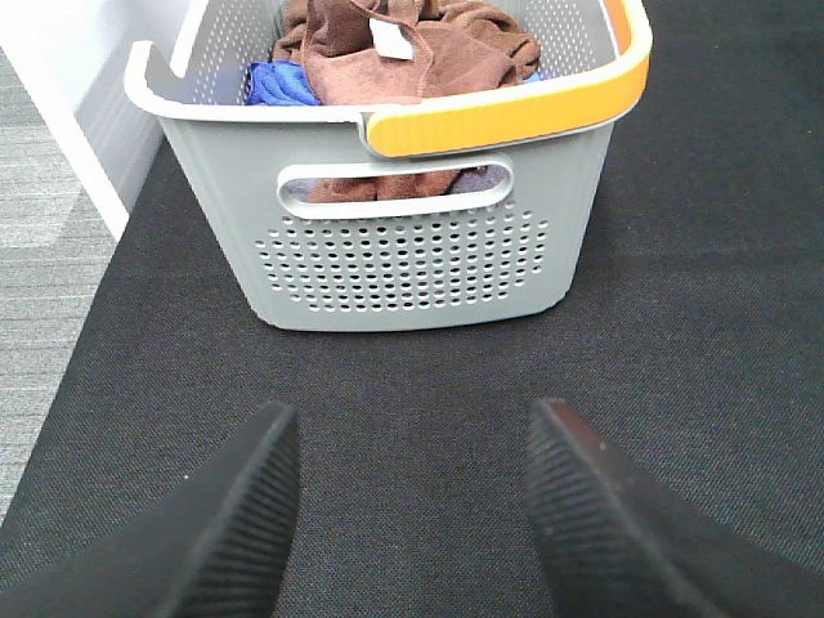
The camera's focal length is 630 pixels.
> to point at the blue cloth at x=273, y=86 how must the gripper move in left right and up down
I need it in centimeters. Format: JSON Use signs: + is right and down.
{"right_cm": -10.1, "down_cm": -3.7}
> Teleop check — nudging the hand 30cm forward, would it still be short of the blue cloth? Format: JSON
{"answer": true}
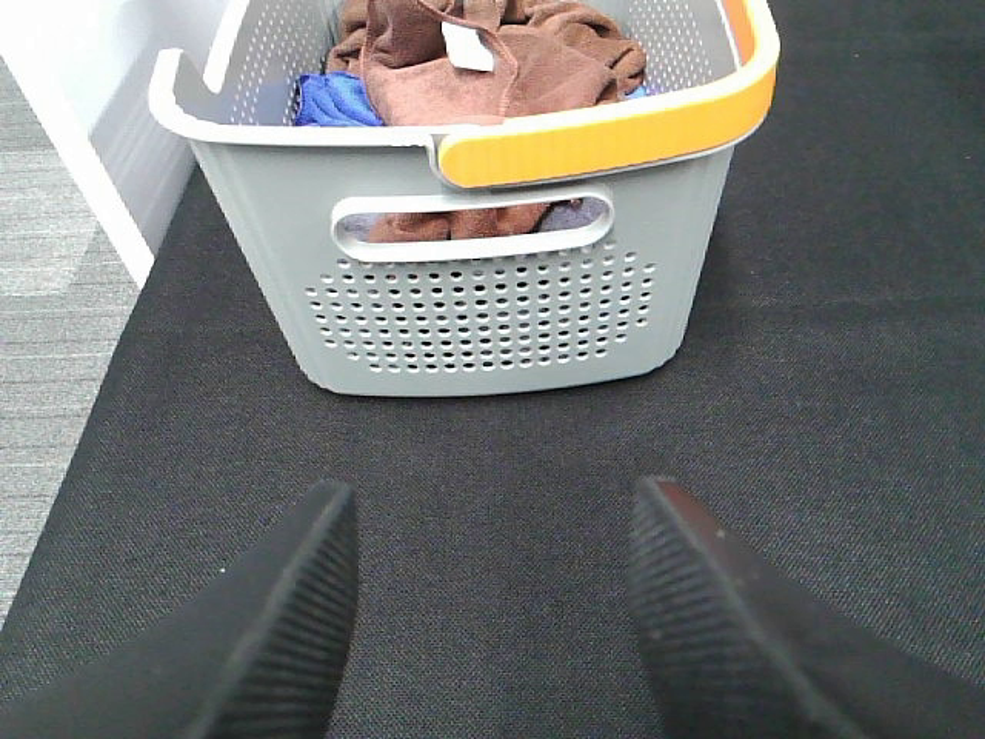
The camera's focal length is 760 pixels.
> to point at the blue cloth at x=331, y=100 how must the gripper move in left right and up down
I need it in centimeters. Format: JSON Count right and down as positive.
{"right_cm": -9.8, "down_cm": -3.9}
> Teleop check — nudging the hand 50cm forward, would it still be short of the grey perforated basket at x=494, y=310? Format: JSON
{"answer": false}
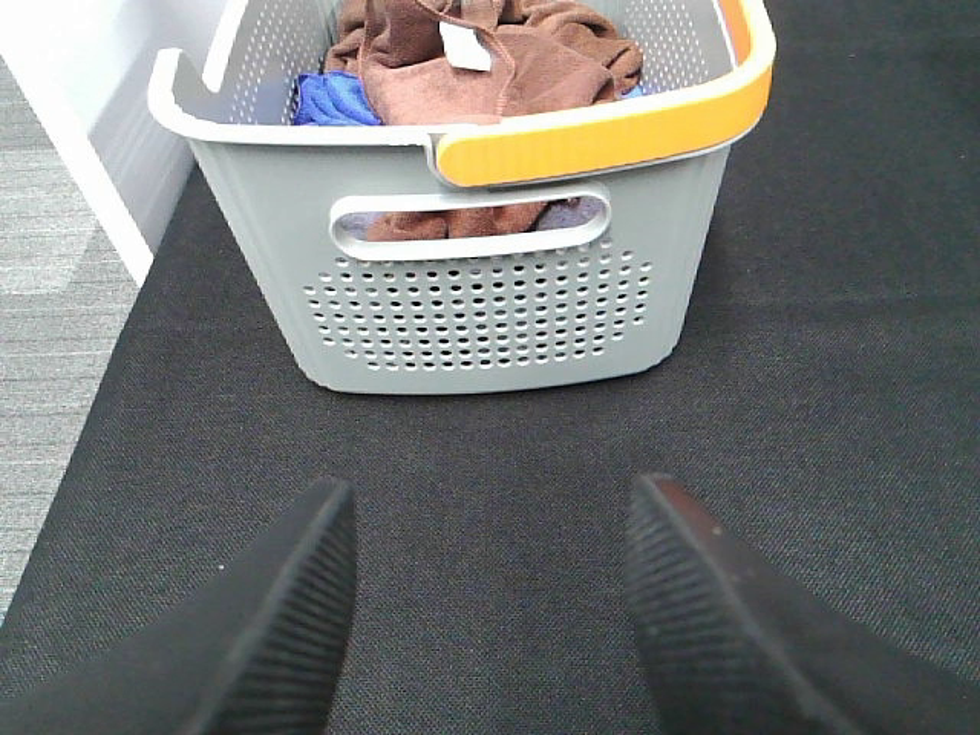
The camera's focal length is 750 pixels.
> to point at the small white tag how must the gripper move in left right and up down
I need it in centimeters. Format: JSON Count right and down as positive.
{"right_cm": -0.6, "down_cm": -7.2}
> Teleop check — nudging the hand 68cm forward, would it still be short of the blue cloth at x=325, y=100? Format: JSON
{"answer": false}
